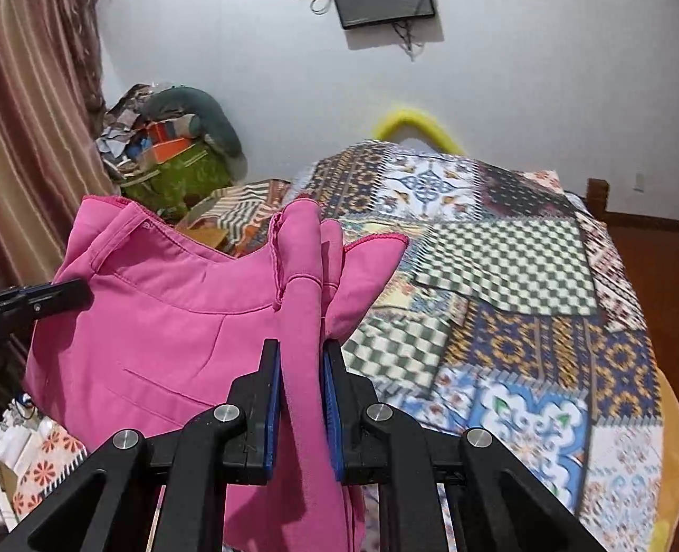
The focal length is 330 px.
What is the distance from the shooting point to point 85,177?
4.205 ft

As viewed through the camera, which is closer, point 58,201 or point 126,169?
point 58,201

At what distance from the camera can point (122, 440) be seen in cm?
6.0

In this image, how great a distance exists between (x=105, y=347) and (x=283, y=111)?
1.549m

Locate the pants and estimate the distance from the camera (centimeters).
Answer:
[170, 323], 16.9 centimeters

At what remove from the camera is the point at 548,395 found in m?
0.262

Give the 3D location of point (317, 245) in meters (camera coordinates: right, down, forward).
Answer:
(-0.009, -0.013, 0.136)

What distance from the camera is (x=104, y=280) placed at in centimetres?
17.5

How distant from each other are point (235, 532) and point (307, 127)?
5.280 feet

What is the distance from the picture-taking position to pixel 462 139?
129.5 centimetres

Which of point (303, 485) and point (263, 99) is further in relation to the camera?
point (263, 99)

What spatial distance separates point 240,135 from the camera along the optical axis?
5.202 ft

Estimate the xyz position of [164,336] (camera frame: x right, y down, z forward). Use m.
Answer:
(-0.098, 0.035, 0.163)

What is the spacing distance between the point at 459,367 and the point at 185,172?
152.7 centimetres

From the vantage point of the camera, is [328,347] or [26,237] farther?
[26,237]

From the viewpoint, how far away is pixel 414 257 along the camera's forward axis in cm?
44.8

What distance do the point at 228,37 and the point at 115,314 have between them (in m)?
1.647

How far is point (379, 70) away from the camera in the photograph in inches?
47.39
